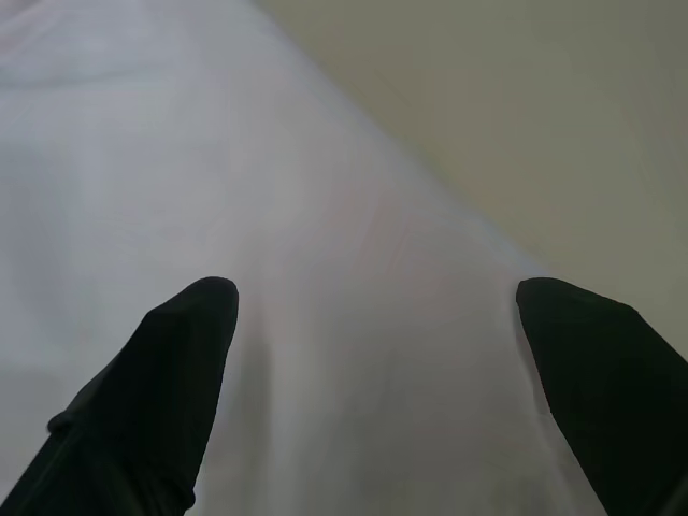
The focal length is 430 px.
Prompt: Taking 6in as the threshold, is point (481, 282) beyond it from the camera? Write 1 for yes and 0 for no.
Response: 0

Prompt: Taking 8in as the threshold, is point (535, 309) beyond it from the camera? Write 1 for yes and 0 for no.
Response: 0

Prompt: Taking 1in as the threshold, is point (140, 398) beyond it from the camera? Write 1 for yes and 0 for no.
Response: 1

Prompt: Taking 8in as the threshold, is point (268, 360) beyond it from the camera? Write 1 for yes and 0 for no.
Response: 0

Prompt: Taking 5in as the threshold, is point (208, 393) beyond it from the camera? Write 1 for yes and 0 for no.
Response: 0

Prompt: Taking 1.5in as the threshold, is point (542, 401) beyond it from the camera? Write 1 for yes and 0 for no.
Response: 1

